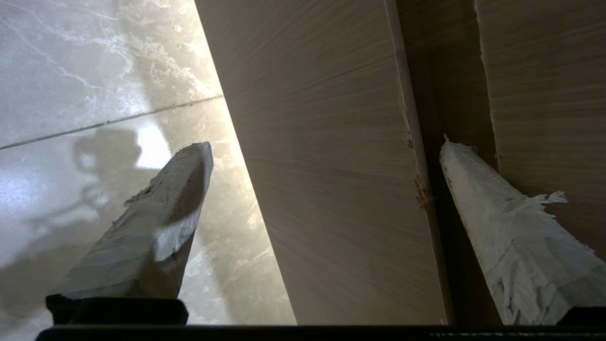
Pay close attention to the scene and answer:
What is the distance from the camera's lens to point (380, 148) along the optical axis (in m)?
0.147

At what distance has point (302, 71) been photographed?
0.592ft

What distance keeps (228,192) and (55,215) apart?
259 mm

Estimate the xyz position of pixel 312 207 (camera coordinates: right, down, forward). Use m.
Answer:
(0.006, 0.025, 0.225)

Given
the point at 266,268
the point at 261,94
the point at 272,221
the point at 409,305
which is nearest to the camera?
the point at 409,305

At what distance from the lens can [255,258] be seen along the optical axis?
0.592m

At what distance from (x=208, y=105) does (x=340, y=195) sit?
42.1cm

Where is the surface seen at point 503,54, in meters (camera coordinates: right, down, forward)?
(0.063, -0.037, 0.093)

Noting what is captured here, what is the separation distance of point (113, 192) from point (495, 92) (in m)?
0.527

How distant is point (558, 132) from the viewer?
8.8 cm

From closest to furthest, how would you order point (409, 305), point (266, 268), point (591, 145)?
point (591, 145), point (409, 305), point (266, 268)

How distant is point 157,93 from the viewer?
497 millimetres

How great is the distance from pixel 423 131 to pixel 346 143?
43mm

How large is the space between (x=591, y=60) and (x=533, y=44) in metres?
0.014

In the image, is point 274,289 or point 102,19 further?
point 274,289

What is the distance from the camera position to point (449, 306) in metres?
0.140

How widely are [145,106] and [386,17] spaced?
0.470m

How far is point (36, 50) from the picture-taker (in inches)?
16.62

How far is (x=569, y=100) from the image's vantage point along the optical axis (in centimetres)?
8.3

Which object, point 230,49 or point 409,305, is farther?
point 230,49

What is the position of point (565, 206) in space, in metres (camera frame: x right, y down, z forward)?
(0.083, 0.010, 0.094)

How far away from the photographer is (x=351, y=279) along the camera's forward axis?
210mm
